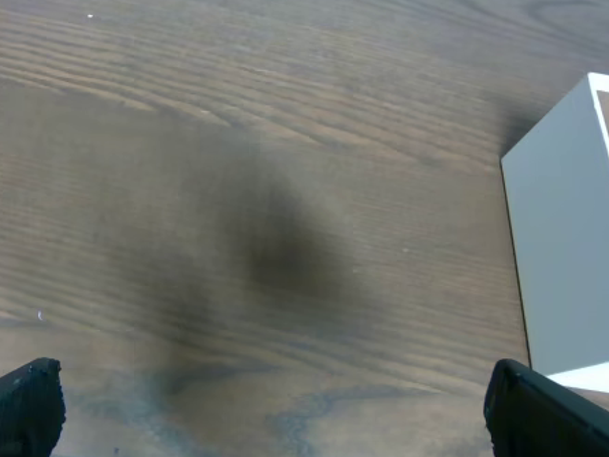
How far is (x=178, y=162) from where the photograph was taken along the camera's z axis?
0.33 metres

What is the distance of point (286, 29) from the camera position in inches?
16.64

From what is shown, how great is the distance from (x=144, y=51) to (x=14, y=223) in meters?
0.19

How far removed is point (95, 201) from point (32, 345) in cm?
10.4

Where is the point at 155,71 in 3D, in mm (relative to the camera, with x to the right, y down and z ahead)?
(-127, -134, 369)

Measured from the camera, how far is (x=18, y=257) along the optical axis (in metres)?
0.28

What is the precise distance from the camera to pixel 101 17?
0.39m

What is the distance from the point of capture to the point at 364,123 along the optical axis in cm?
38.7

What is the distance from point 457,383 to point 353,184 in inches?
6.33

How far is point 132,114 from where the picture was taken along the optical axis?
0.34 meters

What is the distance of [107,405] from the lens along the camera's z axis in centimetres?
25.1

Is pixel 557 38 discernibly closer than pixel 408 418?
No

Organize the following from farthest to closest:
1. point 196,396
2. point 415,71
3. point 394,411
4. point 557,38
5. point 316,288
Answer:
point 557,38, point 415,71, point 316,288, point 394,411, point 196,396

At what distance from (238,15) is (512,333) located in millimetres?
360

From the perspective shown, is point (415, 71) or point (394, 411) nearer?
point (394, 411)

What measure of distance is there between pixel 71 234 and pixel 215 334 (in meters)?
0.12

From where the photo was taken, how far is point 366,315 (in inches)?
12.17

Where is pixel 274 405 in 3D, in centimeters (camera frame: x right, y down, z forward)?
(-1.9, 10.8, 27.1)

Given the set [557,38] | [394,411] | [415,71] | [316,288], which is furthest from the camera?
[557,38]

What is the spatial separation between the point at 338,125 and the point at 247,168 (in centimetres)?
9.2

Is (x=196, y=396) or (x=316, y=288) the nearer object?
(x=196, y=396)

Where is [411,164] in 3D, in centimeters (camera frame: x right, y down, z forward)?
(8.8, -5.3, 37.7)

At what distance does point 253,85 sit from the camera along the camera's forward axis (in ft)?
1.25
